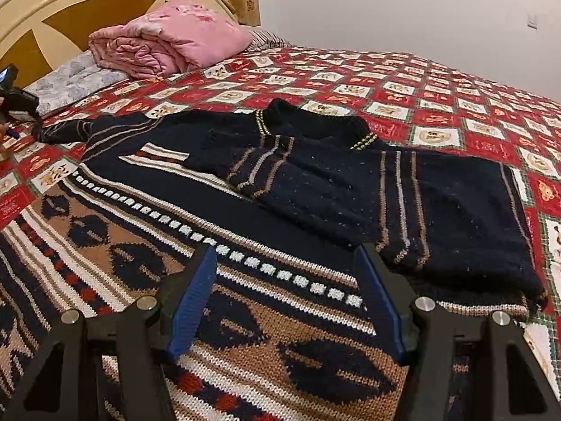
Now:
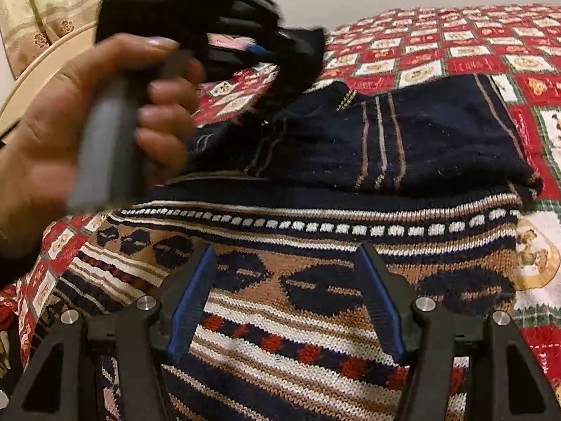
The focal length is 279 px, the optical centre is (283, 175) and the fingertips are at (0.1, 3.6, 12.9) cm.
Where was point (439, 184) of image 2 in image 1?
[460, 278]
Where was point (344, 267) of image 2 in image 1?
[356, 350]
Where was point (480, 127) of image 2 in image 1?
[501, 227]
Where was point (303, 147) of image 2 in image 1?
[312, 181]
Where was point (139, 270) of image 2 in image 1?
[89, 274]
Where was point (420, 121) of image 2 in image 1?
[445, 199]
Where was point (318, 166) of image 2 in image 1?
[331, 214]
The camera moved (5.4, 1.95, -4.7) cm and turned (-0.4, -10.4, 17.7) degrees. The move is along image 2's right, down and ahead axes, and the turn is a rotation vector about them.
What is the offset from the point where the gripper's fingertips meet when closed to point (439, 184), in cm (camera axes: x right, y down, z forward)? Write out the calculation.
Match in image 1: (460, 278)
Lens distortion: too large to triangulate
Depth ~ 17.6 cm
Right of the camera ~ 11.1 cm
Down from the camera ~ 0.6 cm
From the fingertips = (right, down, depth) - fingertips = (11.1, 0.6, 17.6) - (0.1, 3.6, 12.9) = (11.0, -3.0, 4.7) cm
If I closed now, would that point be between the fingertips? no
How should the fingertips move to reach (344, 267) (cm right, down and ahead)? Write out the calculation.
Match in image 1: (356, 350)
Lens distortion: too large to triangulate
Depth ~ 16.9 cm
Right of the camera ~ 3.9 cm
Down from the camera ~ 5.9 cm
From the fingertips = (right, down, depth) - fingertips = (3.9, 5.9, 16.9) - (0.1, 3.6, 12.9) = (3.8, 2.3, 4.0) cm
If I closed now, would that point be between the fingertips? no
